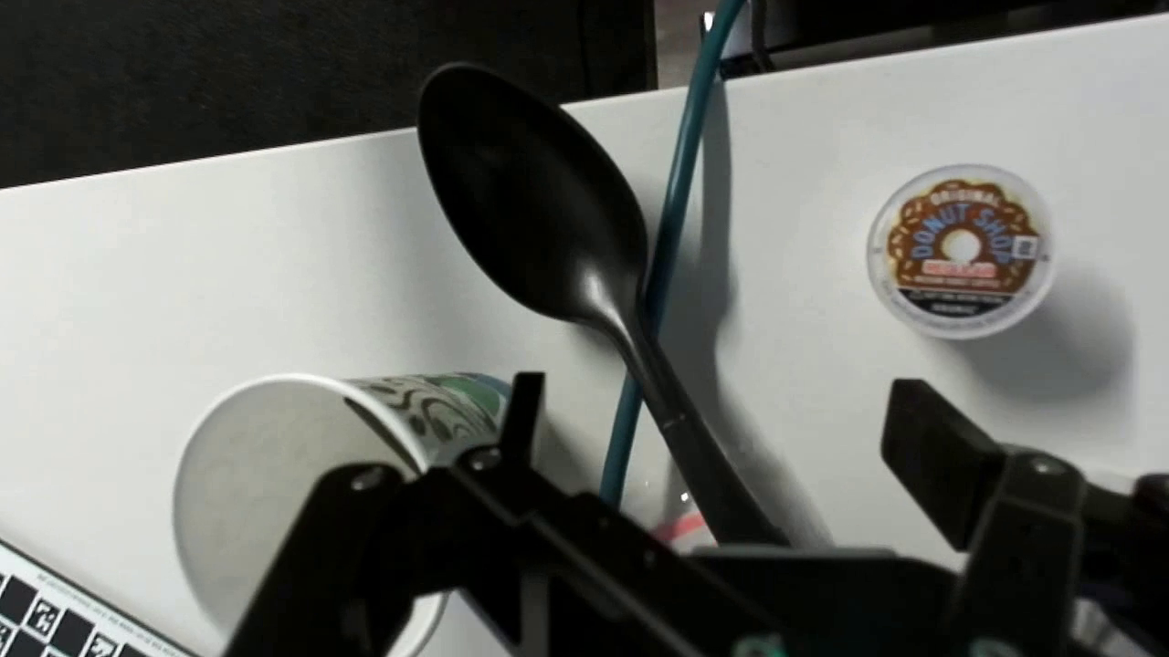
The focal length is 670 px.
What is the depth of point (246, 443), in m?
0.205
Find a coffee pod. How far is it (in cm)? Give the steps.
Pixel: (960, 235)
Edge pixels: (960, 165), (960, 338)
Apparent size = 338 − 165 = 173 px
True size ≈ 5.0 cm
Distance = focal length × true size ÷ apparent size = 670 × 5.0 ÷ 173 = 19.4 cm
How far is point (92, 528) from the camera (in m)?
0.353
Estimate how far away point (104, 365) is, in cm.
34.7
